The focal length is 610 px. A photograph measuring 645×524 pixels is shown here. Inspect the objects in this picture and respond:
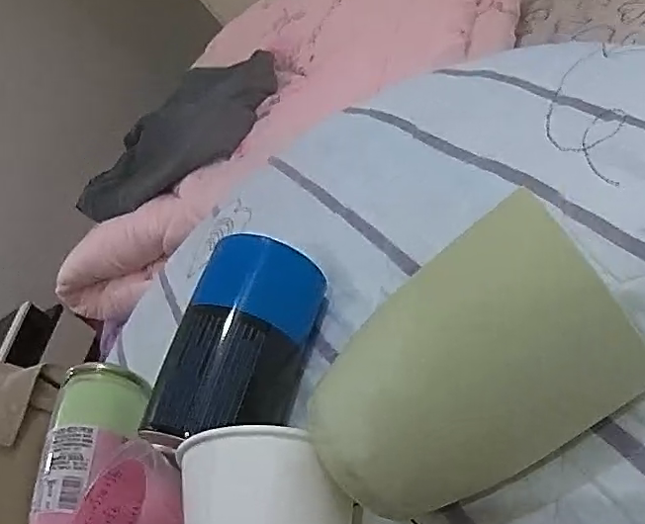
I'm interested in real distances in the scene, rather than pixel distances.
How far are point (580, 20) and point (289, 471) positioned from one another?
51.42 inches

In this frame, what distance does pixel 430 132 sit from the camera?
0.370 m

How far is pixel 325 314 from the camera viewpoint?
32.0 centimetres

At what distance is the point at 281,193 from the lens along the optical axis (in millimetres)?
439

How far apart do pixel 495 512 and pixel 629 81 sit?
237 mm

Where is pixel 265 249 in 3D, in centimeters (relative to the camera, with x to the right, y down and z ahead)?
(-2.8, -0.7, 29.6)

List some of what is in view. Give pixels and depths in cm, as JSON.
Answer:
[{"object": "pale green cup", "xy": [488, 366], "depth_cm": 16.1}]

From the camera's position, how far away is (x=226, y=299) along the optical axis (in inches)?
11.12

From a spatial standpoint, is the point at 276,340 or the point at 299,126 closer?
the point at 276,340

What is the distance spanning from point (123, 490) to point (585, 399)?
0.192 metres

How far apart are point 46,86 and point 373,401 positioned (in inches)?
115.58

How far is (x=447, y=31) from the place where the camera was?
97.3 centimetres

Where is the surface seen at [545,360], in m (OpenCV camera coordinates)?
(0.059, 0.026, 0.153)

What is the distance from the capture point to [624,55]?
12.22 inches

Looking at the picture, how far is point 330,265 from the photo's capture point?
343 mm

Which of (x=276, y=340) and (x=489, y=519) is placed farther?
(x=276, y=340)

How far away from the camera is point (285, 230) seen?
40.1 centimetres
